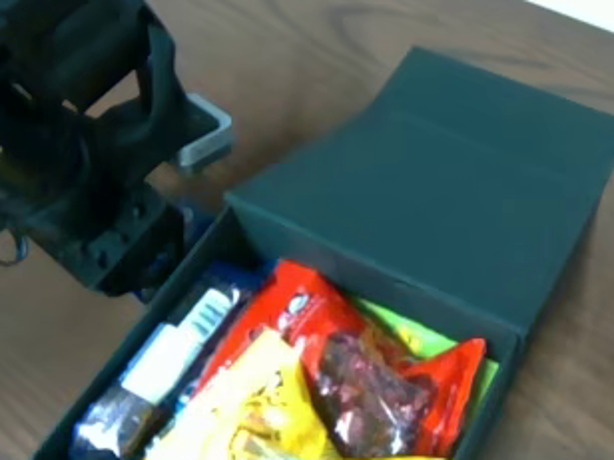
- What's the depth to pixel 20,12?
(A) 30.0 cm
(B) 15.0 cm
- (A)
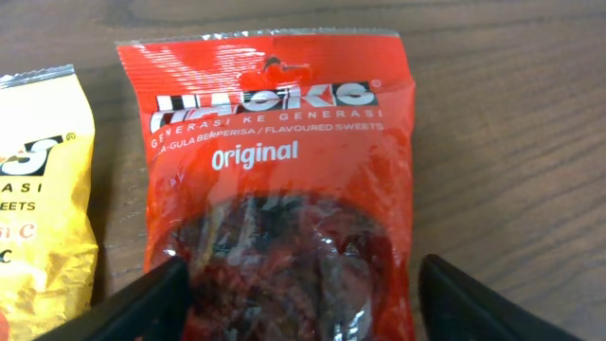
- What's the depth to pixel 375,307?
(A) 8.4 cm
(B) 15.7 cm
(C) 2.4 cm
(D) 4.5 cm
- (A)
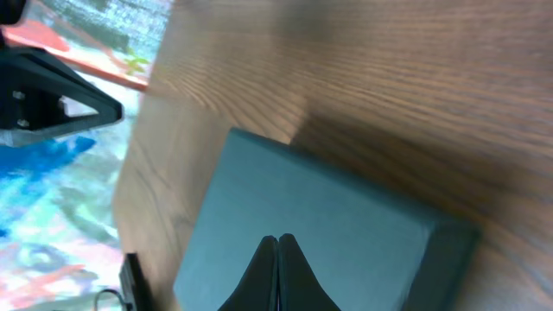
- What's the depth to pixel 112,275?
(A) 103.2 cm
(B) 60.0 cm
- (A)
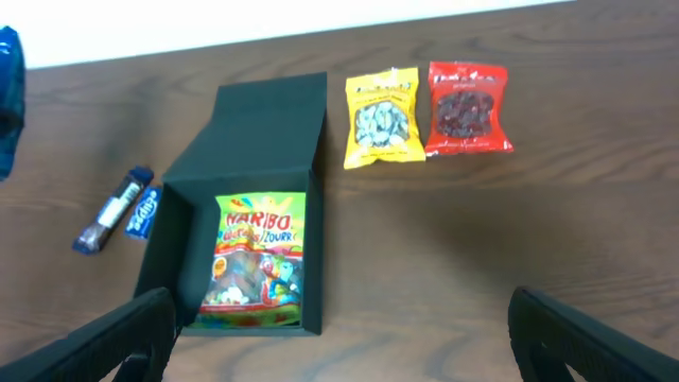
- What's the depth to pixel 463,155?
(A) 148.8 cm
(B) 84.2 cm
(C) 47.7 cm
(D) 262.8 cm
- (C)
